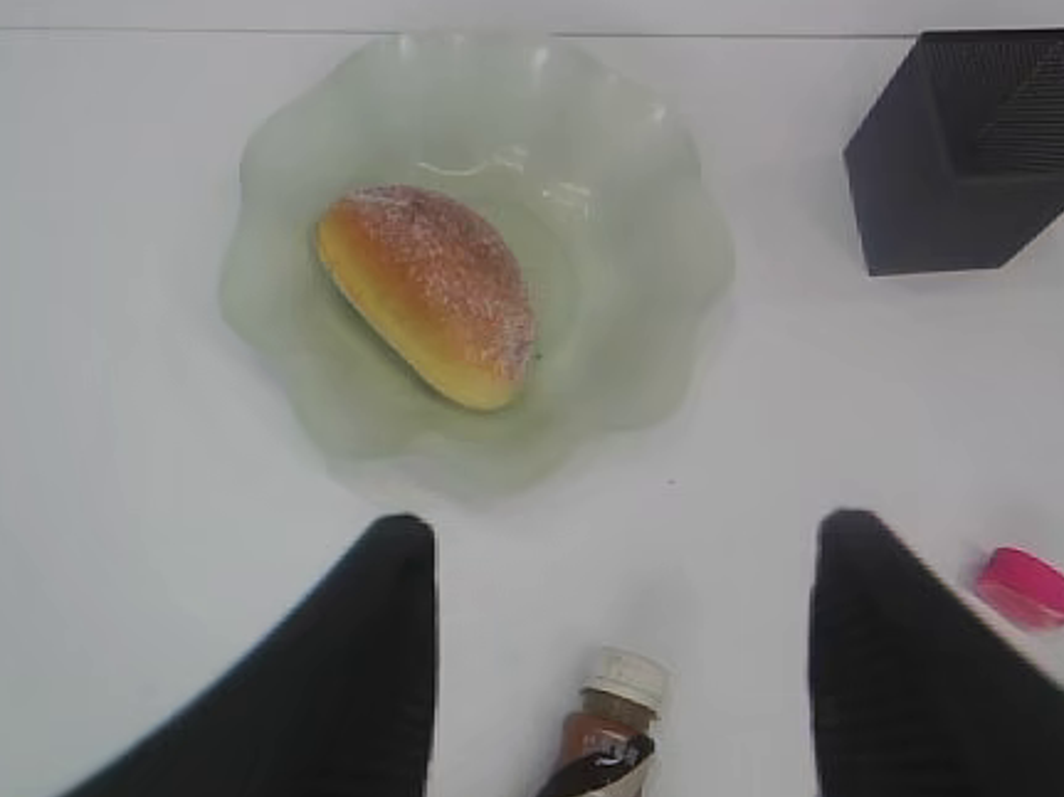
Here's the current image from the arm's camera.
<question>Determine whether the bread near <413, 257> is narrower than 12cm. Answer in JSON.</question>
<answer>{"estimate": true}</answer>
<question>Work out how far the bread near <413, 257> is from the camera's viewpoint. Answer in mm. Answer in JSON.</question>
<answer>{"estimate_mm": 505}</answer>
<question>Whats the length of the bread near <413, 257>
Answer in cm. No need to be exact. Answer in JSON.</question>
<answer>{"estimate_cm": 11}</answer>
